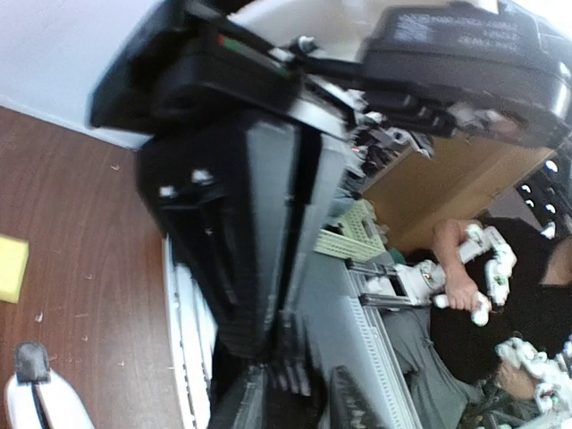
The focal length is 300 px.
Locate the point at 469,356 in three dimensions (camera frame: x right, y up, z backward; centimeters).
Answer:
(56.2, -42.5, -79.0)

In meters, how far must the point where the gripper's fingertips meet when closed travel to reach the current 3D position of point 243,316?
0.029

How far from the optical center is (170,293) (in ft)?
1.382

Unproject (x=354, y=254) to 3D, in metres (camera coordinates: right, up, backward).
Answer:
(0.167, -0.085, -0.825)

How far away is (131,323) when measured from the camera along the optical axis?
1.145 ft

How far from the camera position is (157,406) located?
0.303 metres

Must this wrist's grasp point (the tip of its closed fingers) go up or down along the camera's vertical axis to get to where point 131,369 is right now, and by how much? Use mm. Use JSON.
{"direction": "down", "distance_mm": 131}

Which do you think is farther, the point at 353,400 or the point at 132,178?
the point at 132,178

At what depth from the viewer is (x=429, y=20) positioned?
51 millimetres

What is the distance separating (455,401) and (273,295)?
1061 millimetres

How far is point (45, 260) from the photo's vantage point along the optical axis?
0.995ft

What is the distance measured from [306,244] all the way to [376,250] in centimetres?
78.4

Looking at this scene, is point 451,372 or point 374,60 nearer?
point 374,60

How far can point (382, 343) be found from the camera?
2.342ft

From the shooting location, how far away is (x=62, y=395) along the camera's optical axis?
170 mm

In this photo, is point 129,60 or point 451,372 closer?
point 129,60

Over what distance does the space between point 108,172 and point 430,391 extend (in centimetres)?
99.7

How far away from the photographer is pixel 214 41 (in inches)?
2.38

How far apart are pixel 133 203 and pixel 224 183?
466 mm

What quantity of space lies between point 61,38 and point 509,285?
1.279m

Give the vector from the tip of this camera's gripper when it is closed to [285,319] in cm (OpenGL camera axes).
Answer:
(-0.4, 2.0, -0.6)

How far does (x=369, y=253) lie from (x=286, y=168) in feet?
2.640

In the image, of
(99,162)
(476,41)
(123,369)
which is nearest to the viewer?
(476,41)

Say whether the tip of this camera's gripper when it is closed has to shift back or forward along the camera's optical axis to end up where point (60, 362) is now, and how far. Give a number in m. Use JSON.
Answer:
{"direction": "forward", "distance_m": 0.158}

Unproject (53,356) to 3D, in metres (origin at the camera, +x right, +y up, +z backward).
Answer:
(-0.279, -0.154, -0.248)

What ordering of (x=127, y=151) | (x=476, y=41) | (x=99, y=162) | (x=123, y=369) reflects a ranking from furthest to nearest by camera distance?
(x=127, y=151), (x=99, y=162), (x=123, y=369), (x=476, y=41)

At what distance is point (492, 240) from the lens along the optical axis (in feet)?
2.726
